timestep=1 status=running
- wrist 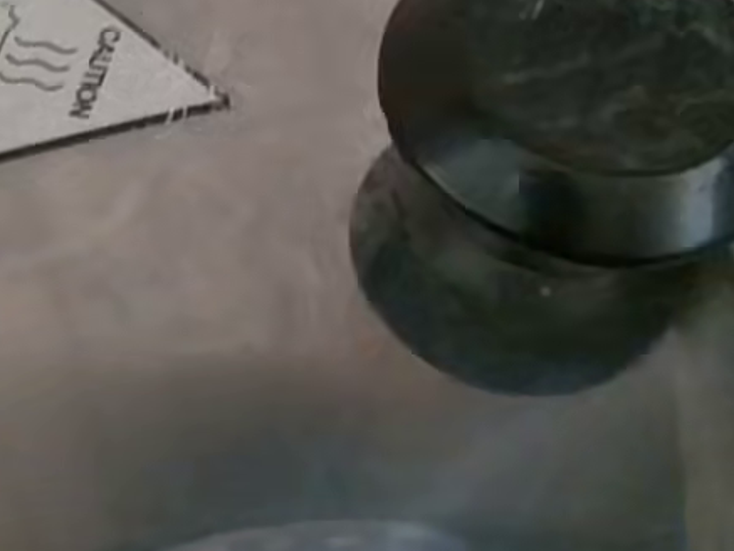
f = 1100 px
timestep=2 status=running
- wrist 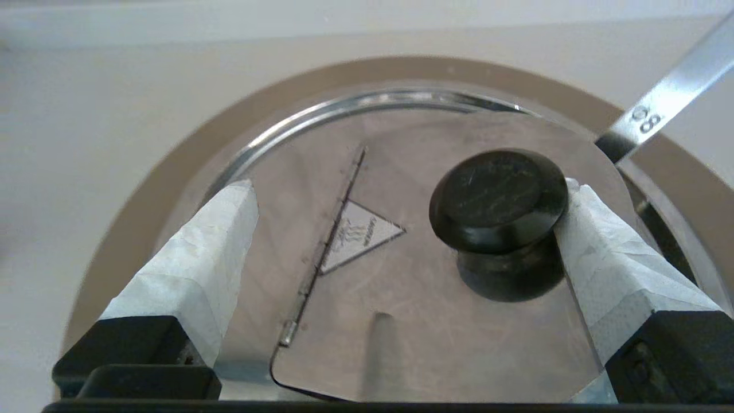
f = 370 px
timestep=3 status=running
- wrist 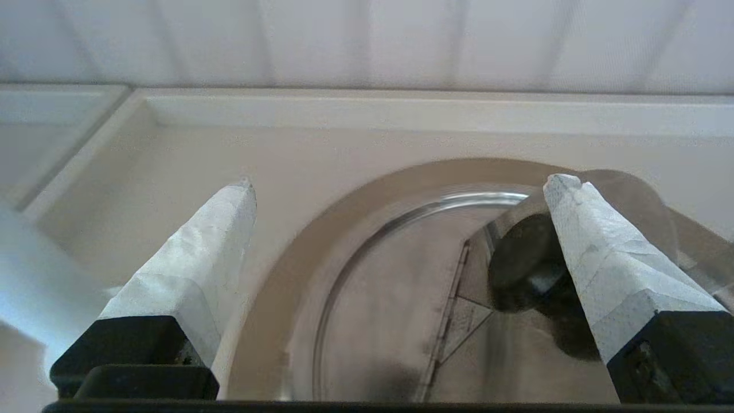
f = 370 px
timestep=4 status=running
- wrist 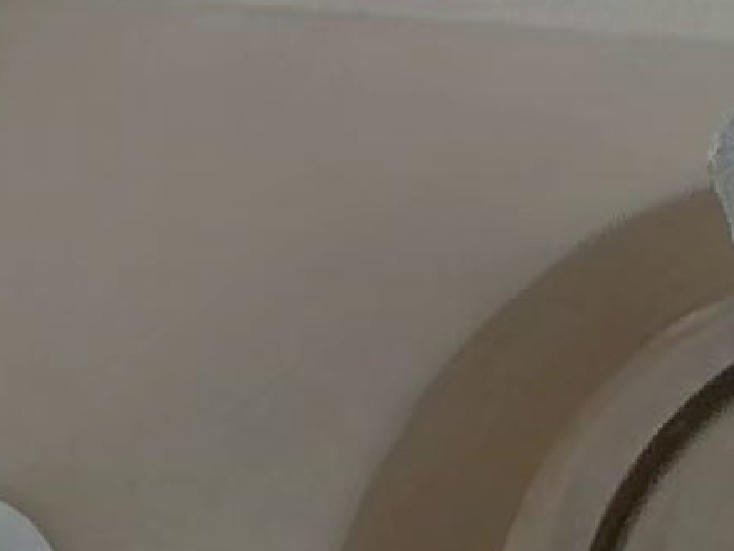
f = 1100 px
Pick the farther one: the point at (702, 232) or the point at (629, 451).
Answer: The point at (702, 232)
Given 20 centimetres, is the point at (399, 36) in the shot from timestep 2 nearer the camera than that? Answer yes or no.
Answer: No
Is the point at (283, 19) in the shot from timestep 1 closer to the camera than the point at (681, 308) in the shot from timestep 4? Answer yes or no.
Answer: Yes
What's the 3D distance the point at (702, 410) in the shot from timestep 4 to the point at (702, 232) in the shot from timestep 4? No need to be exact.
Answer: ~5 centimetres
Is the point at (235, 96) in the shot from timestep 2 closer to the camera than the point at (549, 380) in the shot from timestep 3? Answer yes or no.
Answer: No
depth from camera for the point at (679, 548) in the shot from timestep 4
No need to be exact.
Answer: ~23 centimetres
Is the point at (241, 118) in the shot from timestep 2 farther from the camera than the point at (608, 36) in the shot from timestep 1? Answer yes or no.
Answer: Yes
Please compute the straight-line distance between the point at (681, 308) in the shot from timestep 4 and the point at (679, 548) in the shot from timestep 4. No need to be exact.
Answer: ~6 centimetres
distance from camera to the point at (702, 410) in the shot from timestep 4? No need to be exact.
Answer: ~25 centimetres
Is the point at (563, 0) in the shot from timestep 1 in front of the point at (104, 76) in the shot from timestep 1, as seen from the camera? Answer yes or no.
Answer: Yes
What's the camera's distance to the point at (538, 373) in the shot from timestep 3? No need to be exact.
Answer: ~17 centimetres
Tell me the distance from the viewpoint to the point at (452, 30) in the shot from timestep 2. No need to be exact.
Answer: ~28 centimetres
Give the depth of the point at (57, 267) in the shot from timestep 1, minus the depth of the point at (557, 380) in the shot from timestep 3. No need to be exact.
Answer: -4 centimetres
